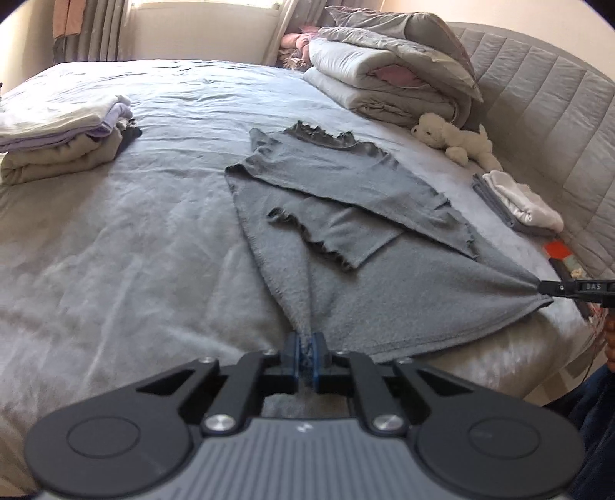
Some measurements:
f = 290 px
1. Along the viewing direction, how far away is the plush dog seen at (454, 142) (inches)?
28.7in
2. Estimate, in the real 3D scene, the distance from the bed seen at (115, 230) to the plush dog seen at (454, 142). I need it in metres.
0.887m
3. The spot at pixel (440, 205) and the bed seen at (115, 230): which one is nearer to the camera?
the bed seen at (115, 230)
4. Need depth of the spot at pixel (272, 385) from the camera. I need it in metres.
0.096m
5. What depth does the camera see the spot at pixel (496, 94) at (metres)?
0.785m
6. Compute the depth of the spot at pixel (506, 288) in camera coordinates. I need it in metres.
0.297m
